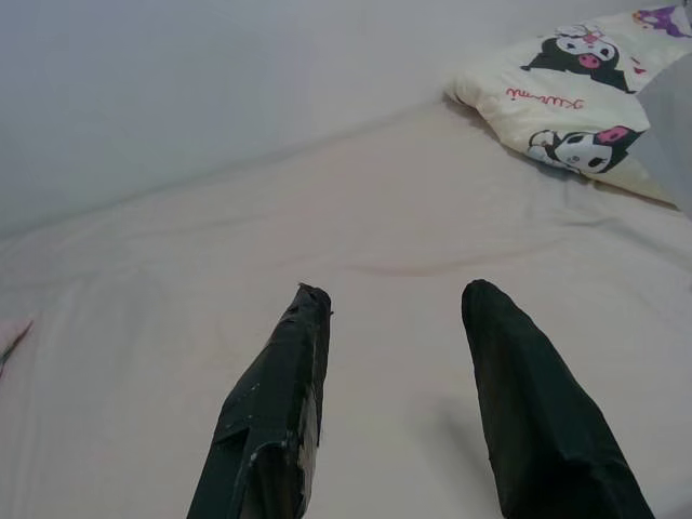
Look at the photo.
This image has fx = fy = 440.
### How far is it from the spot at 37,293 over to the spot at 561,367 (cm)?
90.6

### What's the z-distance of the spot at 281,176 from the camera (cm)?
90.3

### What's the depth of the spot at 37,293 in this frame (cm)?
76.5

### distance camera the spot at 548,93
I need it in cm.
85.0

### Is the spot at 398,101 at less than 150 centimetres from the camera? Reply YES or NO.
YES.

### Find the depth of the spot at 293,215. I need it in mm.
804

